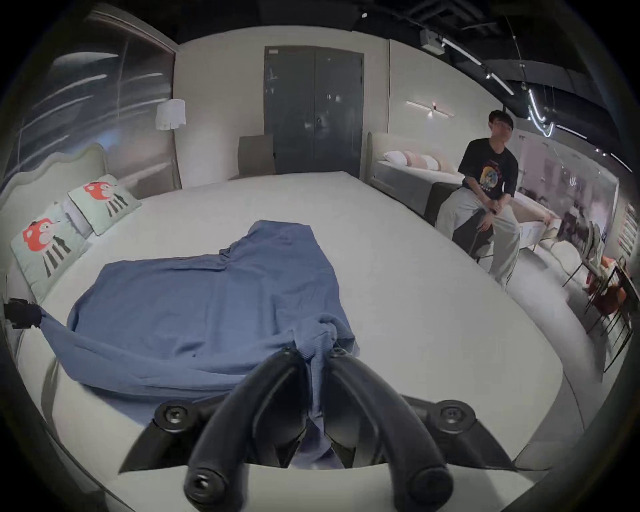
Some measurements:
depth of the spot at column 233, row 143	215.1 cm
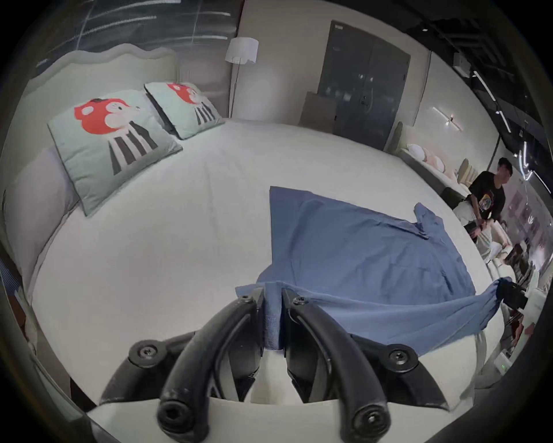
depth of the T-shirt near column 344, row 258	26.0 cm
